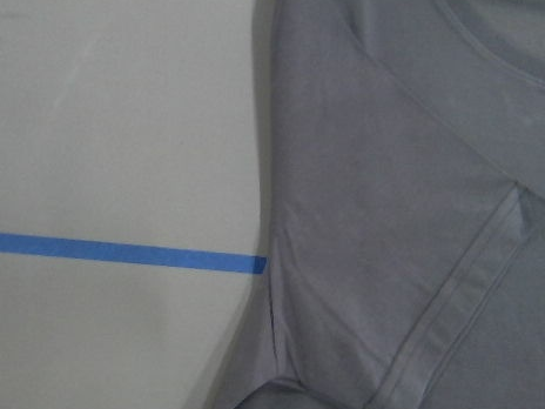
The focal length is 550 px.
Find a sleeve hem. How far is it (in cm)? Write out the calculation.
Position in the image: (453, 308)
Endpoints: (433, 297), (473, 322)
Size in the image = sqrt((473 - 433)**2 + (322 - 297)**2) = 47 px
Physical size ~ 2.7 cm
Distance from the camera = focal length * physical size / size in the image = 550 * 2.7 / 47 = 31.6 cm
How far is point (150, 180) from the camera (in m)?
0.297
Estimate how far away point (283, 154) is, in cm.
31.2
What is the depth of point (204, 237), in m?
0.293
